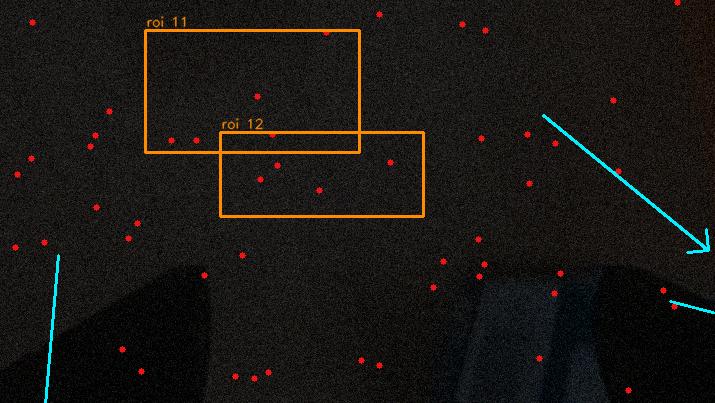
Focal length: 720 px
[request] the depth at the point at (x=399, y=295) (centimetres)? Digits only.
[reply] 18.7
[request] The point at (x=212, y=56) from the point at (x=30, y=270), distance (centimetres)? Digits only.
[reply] 6.7
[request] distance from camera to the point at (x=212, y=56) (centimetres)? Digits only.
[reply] 17.8
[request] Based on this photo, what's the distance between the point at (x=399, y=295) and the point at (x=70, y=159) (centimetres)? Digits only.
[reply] 8.7
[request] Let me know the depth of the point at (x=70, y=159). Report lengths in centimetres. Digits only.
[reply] 16.6
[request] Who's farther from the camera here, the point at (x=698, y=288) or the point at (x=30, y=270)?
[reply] point at (x=698, y=288)
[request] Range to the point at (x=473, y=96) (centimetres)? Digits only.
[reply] 19.9
